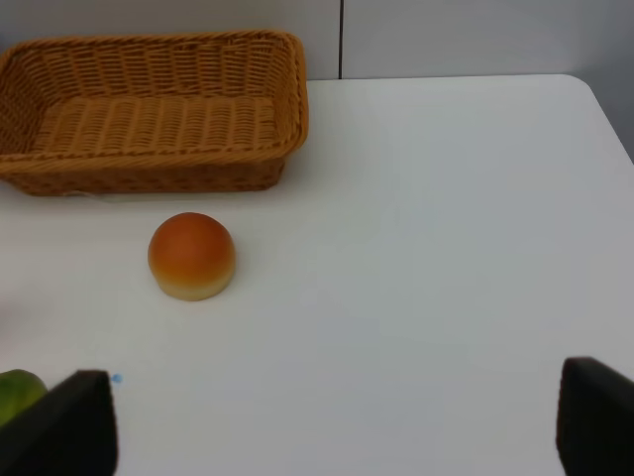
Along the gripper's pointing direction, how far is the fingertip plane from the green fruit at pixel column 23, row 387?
about 8.1 in
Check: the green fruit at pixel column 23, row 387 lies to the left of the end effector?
yes
